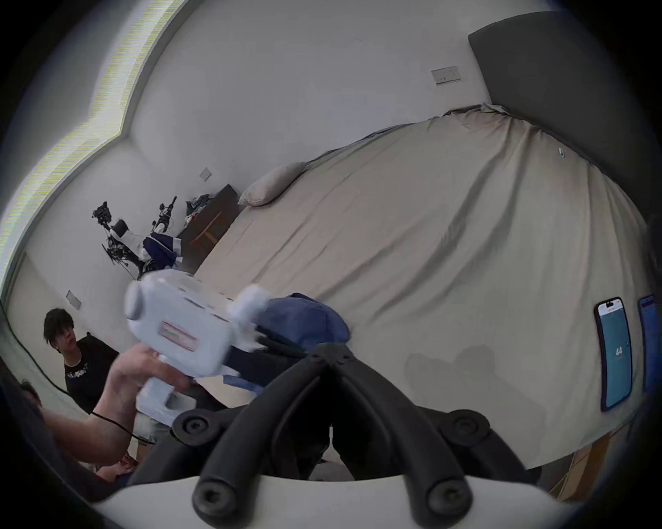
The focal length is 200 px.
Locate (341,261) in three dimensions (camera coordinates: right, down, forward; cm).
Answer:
(2.4, -0.8, 43.6)

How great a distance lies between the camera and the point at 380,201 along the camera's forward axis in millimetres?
521

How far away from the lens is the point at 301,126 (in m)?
1.169

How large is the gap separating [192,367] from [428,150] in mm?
854

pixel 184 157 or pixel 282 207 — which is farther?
pixel 184 157

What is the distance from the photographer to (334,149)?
1271 mm

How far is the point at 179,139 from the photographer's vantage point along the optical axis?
130.2 cm

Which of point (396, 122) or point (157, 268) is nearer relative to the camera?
point (396, 122)

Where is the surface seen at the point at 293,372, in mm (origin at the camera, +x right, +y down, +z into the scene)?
(-17, 48, 79)

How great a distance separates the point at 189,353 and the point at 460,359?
0.971 feet

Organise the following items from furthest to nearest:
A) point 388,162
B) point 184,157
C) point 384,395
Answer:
point 184,157 → point 388,162 → point 384,395

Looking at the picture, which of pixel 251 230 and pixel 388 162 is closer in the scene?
pixel 388 162

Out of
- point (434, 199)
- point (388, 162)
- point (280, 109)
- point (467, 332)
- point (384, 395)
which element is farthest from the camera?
point (280, 109)

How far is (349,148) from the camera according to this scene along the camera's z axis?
1.121 meters

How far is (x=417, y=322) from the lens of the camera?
0.850 feet

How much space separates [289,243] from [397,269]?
0.389 meters

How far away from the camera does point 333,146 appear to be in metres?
1.257

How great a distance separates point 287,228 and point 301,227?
3.63 inches

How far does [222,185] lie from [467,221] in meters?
2.106

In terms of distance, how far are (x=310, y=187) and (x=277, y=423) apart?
0.981 m

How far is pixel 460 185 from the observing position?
39.5 cm

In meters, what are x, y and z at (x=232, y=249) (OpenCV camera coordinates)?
(-0.503, -0.078, 0.927)

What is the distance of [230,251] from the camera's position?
94.2 cm
